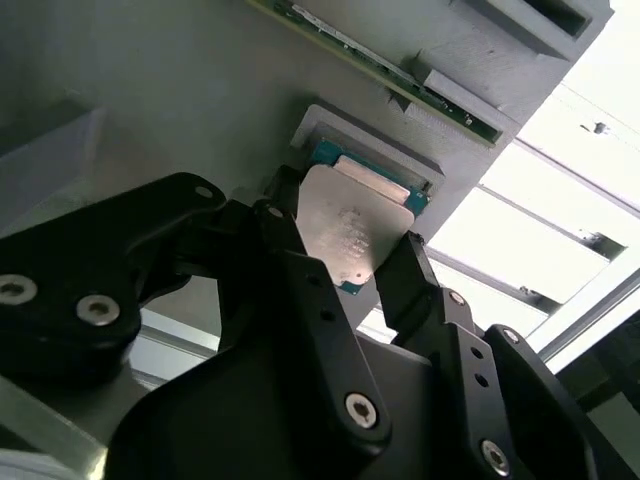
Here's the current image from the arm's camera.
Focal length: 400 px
I need to know: is pixel (358, 181) over 0.3m from the camera? Reply YES or NO.
NO
Which sits in front relative to the camera, pixel (206, 453) or pixel (280, 248)?
pixel (206, 453)
What distance separates pixel (39, 137) from the camera?
0.121m
distance pixel (280, 248) and pixel (39, 137)
0.088m
Note to self: check how much farther pixel (507, 163) is from the camera than pixel (408, 265).
0.026m
how far away is pixel (347, 443) from the camera in this shot
0.056m
How far does pixel (347, 443) sit from pixel (358, 181)?
0.098m
Pixel (206, 453) and pixel (507, 163): distance?
0.156m
